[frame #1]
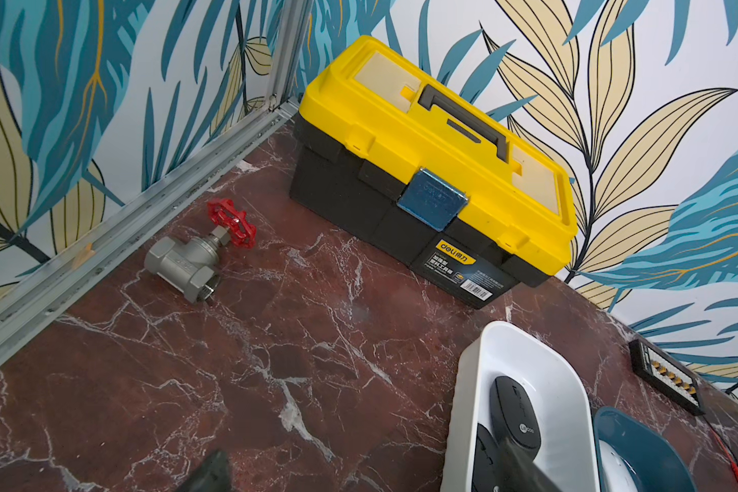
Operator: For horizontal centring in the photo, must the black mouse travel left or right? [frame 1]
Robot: left
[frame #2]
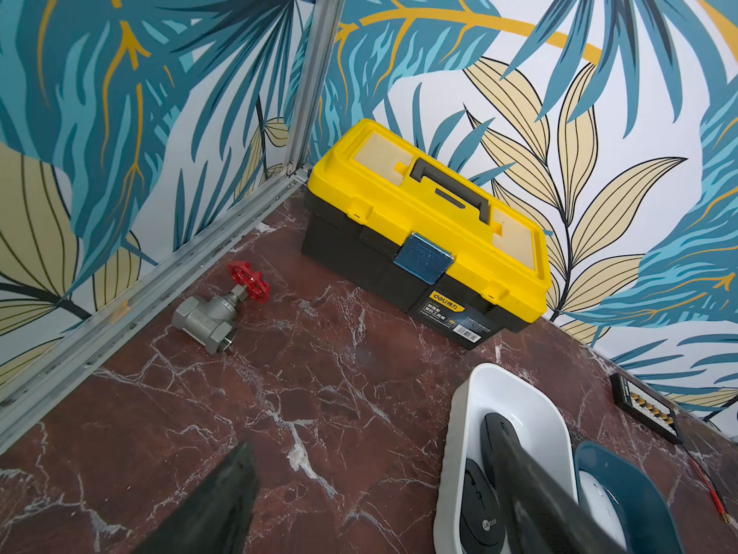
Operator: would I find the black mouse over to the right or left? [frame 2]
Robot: right
